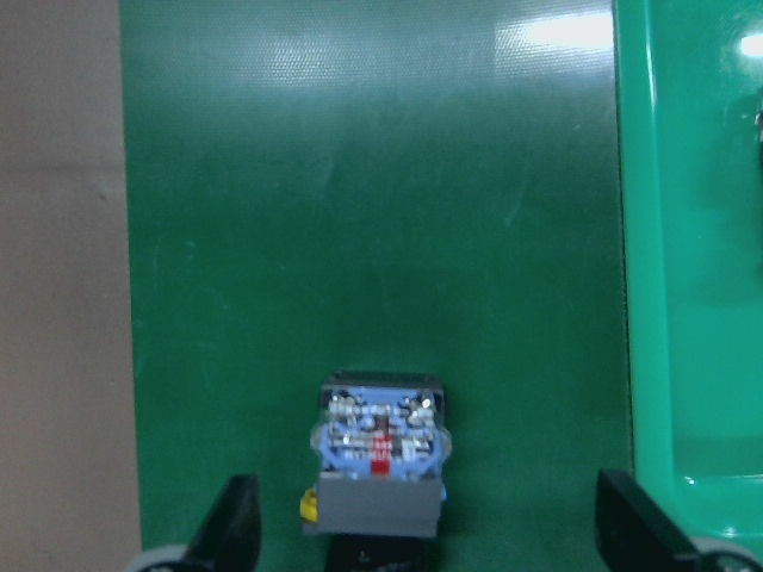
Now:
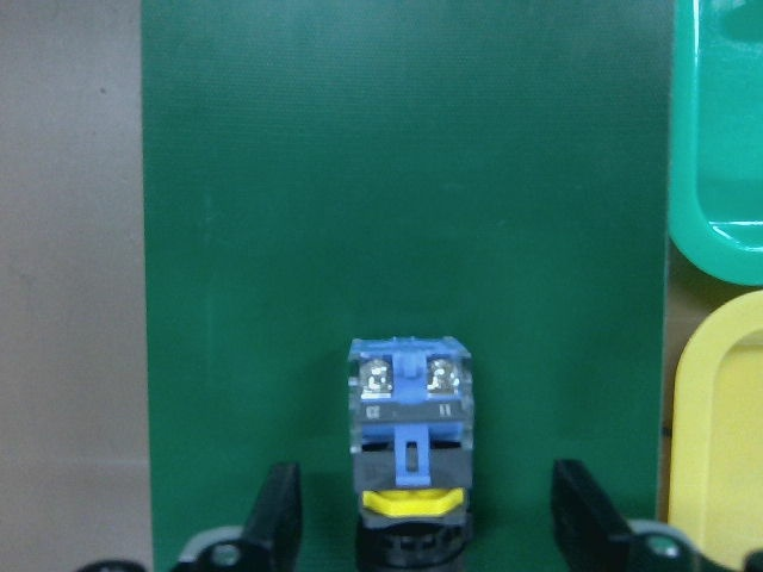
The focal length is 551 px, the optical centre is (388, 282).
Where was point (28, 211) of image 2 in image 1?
[49, 489]
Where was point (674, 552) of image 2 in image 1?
on the gripper
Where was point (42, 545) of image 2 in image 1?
out of view
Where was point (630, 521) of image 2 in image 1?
on the gripper
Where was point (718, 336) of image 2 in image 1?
out of view
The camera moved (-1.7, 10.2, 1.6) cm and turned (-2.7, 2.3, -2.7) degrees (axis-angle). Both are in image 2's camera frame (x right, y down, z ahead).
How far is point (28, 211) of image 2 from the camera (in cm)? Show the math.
Same point in image 1: (49, 489)
Lens distortion: small
Corrected for the turn = (49, 489) rotated by (2.7, -2.3, 2.7) degrees = (15, 448)
Shift in y = 448 - 211 = 237 px
Pixels from centre = 448 - 282 = 166 px
Depth = (focal length * move down - pixels from centre * move ahead) / shift = (551 * 10.2 - 166 * 1.6) / 237 = (5620.2 - 265.6) / 237 = 5354.6 / 237 = 22.6 cm
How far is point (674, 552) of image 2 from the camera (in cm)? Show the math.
Same point in image 1: it moves with the camera, so can't triangulate
Depth: about 10.4 cm
